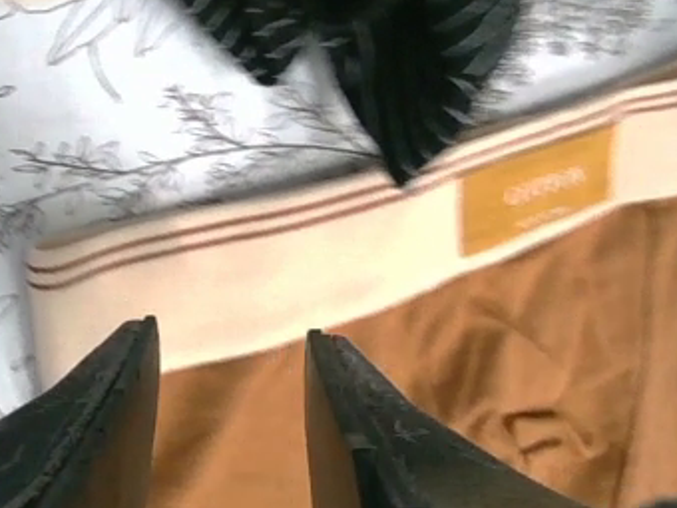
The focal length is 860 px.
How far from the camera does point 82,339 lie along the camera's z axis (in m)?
0.171

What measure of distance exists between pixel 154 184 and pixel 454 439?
0.099 meters

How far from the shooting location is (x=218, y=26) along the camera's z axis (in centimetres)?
16.0

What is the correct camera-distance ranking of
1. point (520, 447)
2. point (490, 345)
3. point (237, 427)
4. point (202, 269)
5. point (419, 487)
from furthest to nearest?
point (520, 447), point (490, 345), point (237, 427), point (202, 269), point (419, 487)

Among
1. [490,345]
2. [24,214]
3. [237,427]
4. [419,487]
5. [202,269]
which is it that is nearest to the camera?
[419,487]

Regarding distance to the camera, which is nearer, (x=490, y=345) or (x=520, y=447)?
(x=490, y=345)

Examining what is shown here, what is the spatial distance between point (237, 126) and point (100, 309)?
1.89 inches

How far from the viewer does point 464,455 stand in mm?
92

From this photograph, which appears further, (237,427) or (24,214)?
(237,427)

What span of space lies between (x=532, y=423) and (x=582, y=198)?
0.241ft

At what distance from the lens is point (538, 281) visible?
254 millimetres

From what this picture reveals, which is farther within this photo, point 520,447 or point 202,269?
point 520,447

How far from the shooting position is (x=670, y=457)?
341 mm

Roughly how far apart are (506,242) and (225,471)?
0.095m

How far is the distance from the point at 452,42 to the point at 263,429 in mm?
104

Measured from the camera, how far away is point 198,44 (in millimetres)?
169

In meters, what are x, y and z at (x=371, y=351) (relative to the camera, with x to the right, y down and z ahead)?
(0.008, 0.025, 0.225)

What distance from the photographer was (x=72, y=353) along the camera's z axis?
172 mm

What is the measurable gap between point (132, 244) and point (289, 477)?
0.086 meters

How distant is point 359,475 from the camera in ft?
0.288

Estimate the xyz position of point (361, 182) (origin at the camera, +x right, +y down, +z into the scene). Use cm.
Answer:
(0.5, -1.6, 19.8)

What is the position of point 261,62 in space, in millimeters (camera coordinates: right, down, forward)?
(-15, -37, 166)

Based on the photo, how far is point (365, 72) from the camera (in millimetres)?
177
